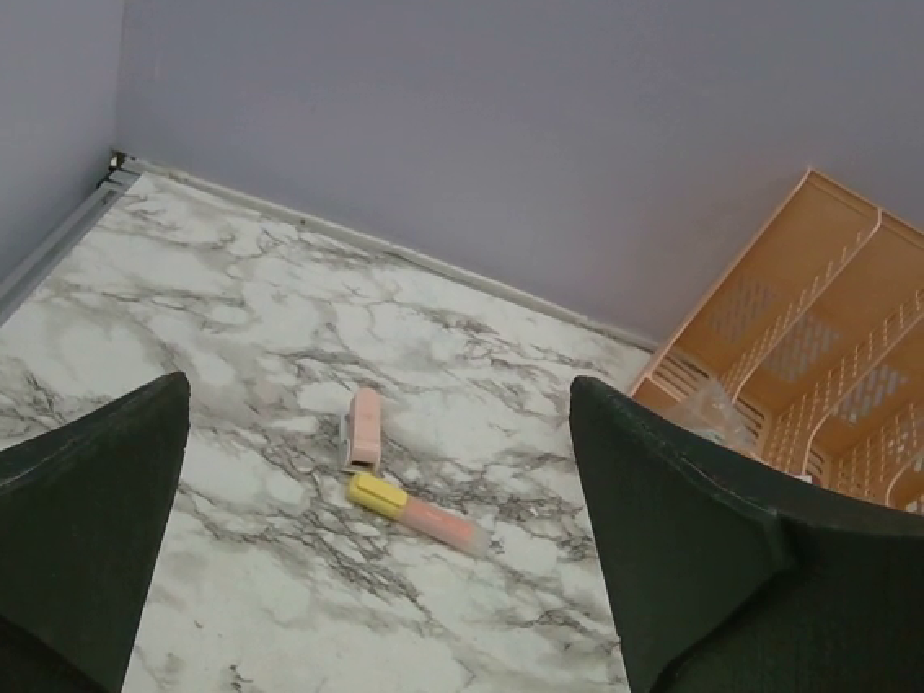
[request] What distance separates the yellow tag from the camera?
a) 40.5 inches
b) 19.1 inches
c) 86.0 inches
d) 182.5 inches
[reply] b) 19.1 inches
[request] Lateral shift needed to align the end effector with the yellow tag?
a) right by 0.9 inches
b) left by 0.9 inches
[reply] b) left by 0.9 inches
